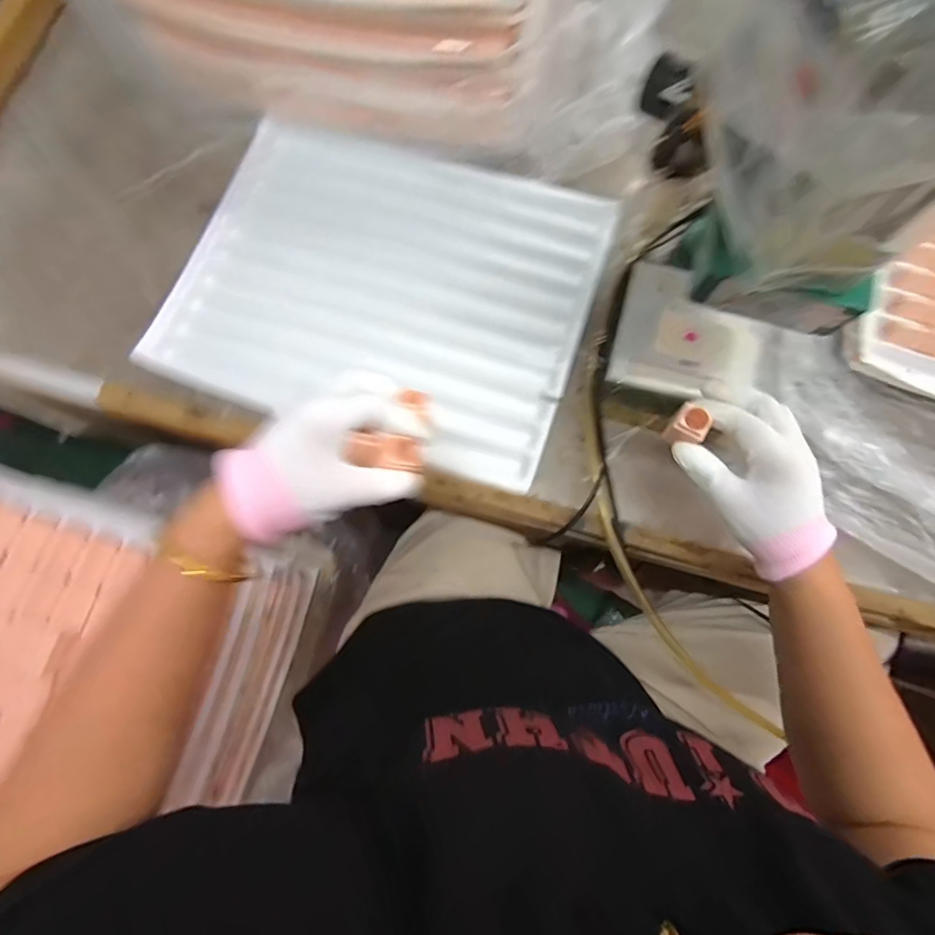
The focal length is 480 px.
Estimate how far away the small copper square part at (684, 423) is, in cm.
35.7
